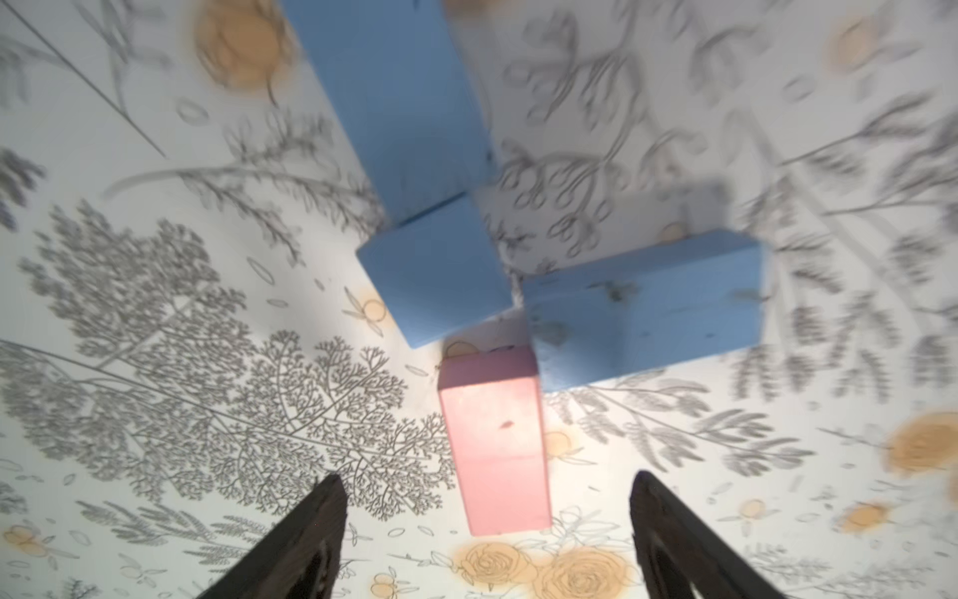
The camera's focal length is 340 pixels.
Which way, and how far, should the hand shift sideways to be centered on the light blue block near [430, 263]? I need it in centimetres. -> Left 1.3 cm
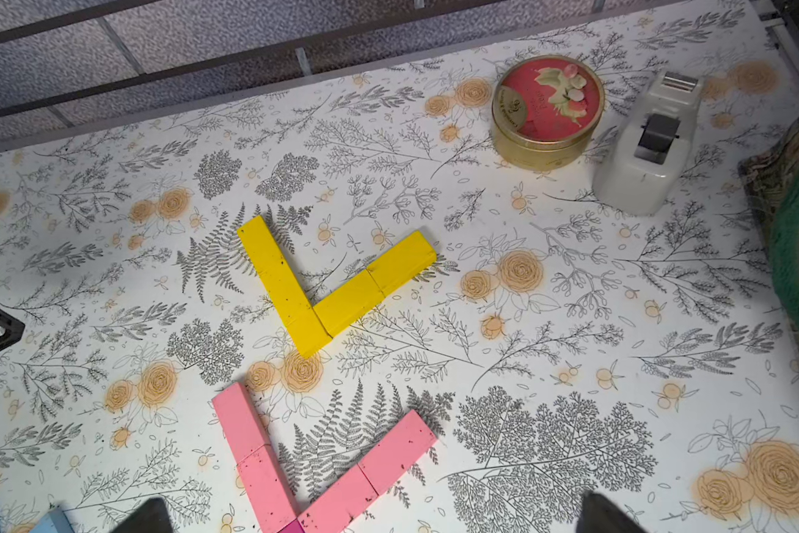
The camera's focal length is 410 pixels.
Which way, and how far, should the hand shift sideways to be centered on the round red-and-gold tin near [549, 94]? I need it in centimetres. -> Right 16.7 cm
